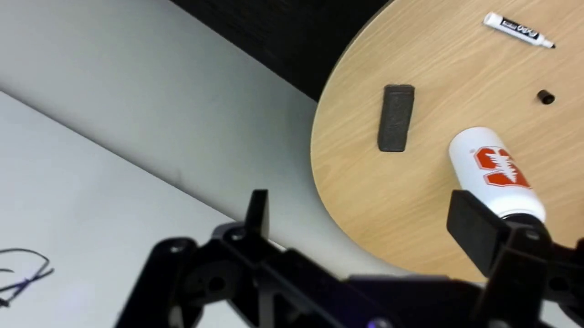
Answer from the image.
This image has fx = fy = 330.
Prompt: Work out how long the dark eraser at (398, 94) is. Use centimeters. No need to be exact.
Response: 13 centimeters

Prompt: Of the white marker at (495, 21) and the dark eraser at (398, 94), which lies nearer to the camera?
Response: The white marker

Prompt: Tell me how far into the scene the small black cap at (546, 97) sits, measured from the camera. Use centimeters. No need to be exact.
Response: 55 centimeters

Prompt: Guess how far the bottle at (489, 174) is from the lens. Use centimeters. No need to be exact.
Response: 51 centimeters

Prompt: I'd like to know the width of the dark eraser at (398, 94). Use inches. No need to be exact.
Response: 2 inches

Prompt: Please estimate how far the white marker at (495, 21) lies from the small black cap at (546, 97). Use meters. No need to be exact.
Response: 0.16 meters

